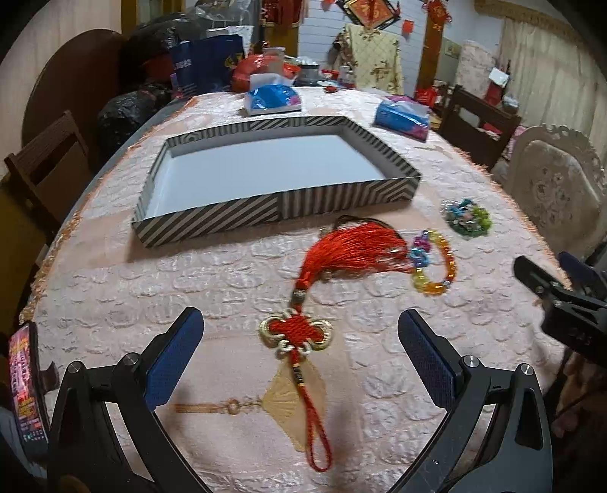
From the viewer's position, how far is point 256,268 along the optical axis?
200 mm

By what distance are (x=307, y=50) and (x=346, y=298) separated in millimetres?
2990

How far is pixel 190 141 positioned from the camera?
332 mm

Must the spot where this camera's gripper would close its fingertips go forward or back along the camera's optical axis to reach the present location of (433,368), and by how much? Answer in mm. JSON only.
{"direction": "back", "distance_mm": 58}

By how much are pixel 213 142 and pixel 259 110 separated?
20.6 cm

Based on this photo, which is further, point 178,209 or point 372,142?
point 372,142

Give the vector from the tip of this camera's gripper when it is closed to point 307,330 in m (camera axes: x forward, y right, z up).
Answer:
(0.031, 0.005, -0.024)

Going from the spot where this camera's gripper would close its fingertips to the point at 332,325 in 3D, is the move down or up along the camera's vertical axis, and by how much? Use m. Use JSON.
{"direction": "down", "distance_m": 0.023}

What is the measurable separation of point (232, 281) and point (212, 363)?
0.07 meters

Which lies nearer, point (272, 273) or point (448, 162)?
point (272, 273)

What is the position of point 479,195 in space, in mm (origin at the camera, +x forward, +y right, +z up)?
(311, 311, 92)

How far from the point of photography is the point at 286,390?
0.13 m

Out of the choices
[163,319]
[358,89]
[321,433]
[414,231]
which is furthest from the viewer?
[358,89]

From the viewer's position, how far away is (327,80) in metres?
0.86

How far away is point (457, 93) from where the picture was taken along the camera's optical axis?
72.9 cm

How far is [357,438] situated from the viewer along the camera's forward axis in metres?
0.11

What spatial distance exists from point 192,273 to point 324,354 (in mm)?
131

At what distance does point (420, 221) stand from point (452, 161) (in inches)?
10.54

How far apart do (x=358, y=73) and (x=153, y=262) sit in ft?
10.09

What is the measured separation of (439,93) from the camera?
7.537 feet

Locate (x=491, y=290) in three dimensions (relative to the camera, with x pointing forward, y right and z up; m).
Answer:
(0.186, 0.206, -0.045)

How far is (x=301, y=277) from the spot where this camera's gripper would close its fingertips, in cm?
5.6

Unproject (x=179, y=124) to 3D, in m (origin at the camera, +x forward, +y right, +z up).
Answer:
(0.463, -0.299, 0.307)

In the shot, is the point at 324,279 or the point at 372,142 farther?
the point at 372,142

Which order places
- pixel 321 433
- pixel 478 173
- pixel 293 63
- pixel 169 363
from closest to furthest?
pixel 169 363
pixel 321 433
pixel 478 173
pixel 293 63

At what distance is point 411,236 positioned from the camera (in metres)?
0.23

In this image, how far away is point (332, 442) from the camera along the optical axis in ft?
0.36
